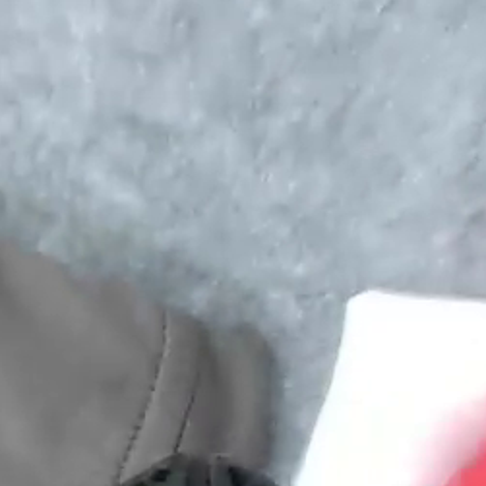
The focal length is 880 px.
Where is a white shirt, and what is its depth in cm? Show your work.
Position in the image: (432, 397)
Opposite edges: (344, 326), (481, 444)
Span in the image = √((481 − 344)² + (444 − 326)²) = 181 px
Real span ≈ 3.4 cm
Depth = focal length × real span / span in the image = 880 × 3.4 / 181 = 16.5 cm
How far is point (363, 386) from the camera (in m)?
0.16
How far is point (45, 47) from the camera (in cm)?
15.1
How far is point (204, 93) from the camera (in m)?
0.15
